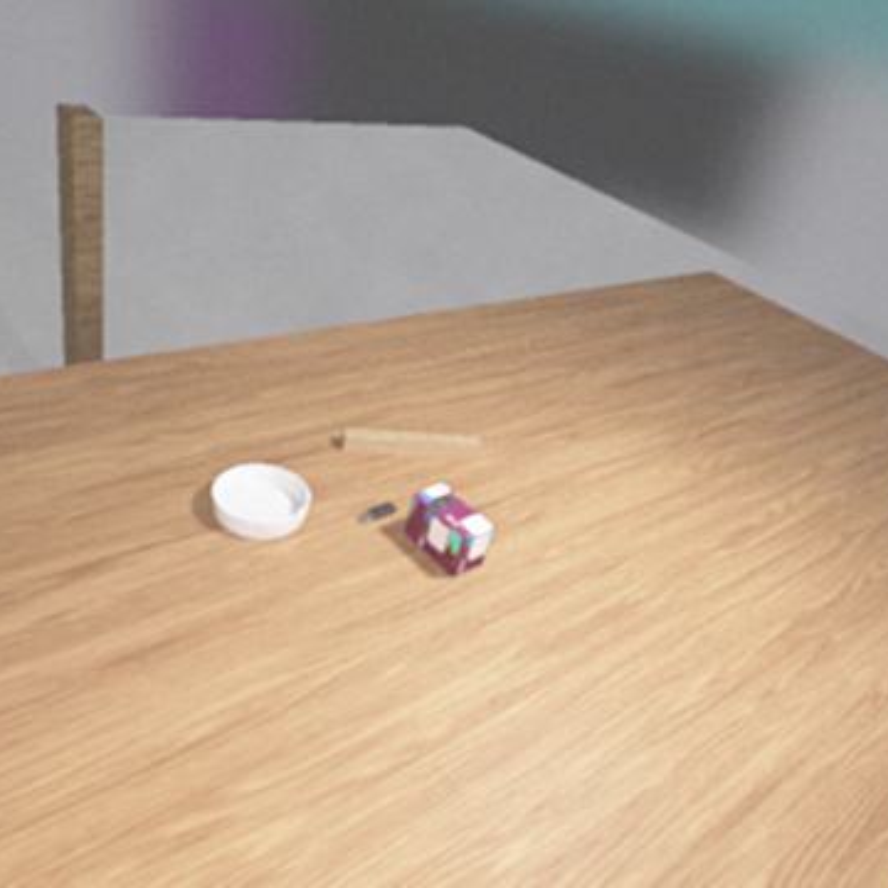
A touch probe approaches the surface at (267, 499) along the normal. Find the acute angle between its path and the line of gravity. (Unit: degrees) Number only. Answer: 1
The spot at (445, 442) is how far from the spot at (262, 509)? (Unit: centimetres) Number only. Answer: 25.9
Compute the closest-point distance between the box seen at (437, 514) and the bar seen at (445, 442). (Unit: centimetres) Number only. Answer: 13.0
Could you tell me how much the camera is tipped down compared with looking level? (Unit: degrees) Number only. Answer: 32
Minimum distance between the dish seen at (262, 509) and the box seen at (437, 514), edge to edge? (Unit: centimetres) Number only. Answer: 10.6
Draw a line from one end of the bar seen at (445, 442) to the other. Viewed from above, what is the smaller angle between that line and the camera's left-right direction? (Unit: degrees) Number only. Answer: 12
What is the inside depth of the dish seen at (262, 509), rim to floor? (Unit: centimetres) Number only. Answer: 2.1
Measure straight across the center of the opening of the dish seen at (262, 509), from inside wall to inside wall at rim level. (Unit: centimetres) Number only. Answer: 9.6
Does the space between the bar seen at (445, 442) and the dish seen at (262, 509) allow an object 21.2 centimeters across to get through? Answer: No.
